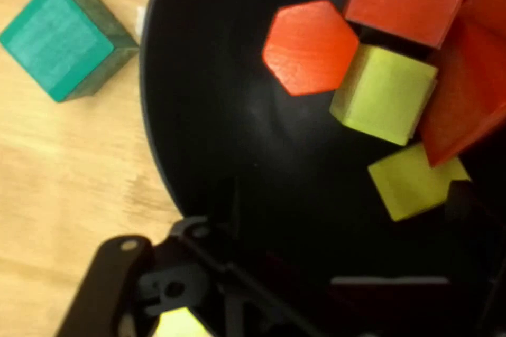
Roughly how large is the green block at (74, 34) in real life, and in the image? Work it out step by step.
Actual size ≈ 4.7 cm
Endpoints: (30, 76), (105, 5)
Size in the image = √((105 − 30)² + (76 − 5)²) = 103 px
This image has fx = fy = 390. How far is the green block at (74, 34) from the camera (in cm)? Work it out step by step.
Depth = focal length × actual size / size in the image = 390 × 4.7 / 103 = 17.8 cm
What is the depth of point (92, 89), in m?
0.192
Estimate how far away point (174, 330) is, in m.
0.243
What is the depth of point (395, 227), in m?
0.175
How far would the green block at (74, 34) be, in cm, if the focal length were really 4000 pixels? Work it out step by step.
Depth = focal length × actual size / size in the image = 4000 × 4.7 / 103 = 182.5 cm
